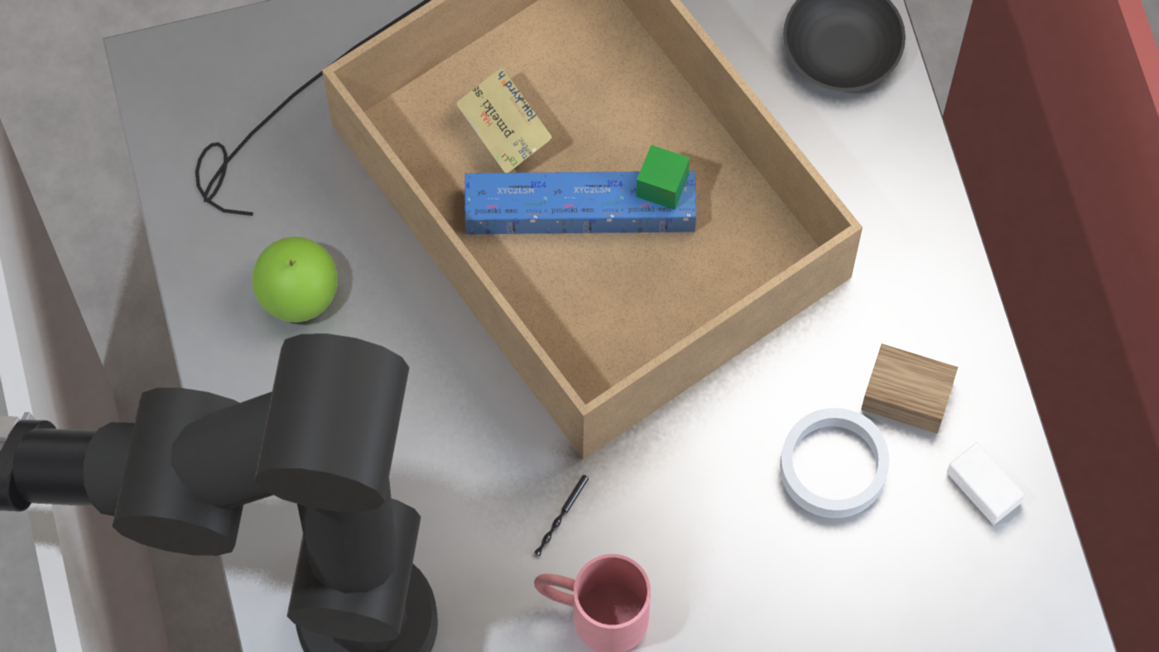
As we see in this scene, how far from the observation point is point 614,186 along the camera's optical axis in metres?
2.874

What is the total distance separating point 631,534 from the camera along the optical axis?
2799 millimetres

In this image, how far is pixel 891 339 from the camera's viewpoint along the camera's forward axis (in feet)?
9.394

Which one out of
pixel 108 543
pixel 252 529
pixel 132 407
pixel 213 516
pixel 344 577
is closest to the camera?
pixel 213 516

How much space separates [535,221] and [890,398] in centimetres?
35.8

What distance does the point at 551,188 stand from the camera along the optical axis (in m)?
2.873

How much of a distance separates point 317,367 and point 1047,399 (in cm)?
147.3

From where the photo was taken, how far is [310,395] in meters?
2.217

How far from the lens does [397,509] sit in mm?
2582

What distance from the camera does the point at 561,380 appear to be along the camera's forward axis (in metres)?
2.723

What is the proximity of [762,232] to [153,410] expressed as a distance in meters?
0.738

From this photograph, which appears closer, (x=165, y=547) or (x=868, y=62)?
(x=165, y=547)

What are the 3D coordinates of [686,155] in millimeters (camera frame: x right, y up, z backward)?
(99, 157, -2924)

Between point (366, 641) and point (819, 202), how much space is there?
1.870ft

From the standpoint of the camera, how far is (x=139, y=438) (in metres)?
2.362

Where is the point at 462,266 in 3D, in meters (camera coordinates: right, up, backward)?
(-0.103, 0.053, -2.789)

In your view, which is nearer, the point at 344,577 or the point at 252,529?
the point at 344,577
